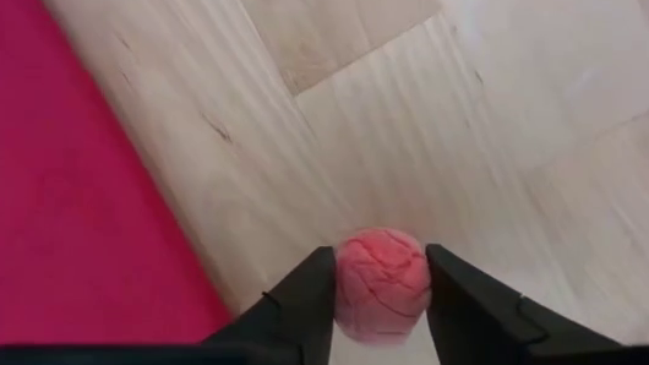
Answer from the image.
* **point column 263, row 37 z-depth:** 11.3 cm
* **viewer distance to point column 424, row 126:** 11.2 cm
* **depth to point column 64, row 239:** 12.4 cm
* **point column 375, row 90 depth from viewpoint:** 11.2 cm
* **point column 546, row 168 depth value:** 11.2 cm
* **Euclidean point column 546, row 168–point column 375, row 90:** 5.4 cm
* **camera range to point column 465, row 130:** 11.1 cm
